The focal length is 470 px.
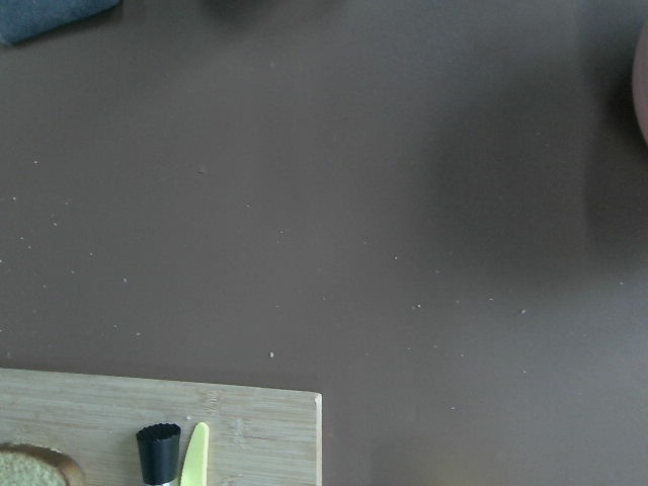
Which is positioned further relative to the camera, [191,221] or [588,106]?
[191,221]

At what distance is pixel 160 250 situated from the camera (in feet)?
1.299

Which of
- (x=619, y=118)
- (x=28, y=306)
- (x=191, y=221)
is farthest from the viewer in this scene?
(x=28, y=306)

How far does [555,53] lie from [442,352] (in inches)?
9.17

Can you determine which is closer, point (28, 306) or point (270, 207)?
point (270, 207)

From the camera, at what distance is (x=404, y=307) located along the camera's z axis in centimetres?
35.6

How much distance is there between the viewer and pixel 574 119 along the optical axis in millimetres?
334

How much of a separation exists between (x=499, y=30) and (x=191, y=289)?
0.312 metres

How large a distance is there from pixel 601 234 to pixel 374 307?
0.558 ft

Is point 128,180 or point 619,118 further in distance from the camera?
point 128,180

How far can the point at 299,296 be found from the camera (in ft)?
1.222

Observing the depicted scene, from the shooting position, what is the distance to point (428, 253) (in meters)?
0.353

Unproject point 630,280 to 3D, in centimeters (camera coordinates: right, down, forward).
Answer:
(21.3, 2.8, 32.6)

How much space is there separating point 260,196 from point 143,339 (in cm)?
15.8

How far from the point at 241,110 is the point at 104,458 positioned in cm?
30.6

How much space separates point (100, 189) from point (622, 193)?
41.1 cm

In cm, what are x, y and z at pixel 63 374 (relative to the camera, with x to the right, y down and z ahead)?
(-22.2, 11.3, 39.7)

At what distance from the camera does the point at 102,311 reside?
40.6 centimetres

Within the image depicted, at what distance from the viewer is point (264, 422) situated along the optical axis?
359mm

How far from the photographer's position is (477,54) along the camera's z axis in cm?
34.7

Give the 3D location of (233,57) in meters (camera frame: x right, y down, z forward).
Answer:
(-0.076, -0.152, 0.385)

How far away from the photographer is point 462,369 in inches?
13.69

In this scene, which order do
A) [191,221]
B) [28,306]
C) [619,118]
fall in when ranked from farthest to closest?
[28,306], [191,221], [619,118]
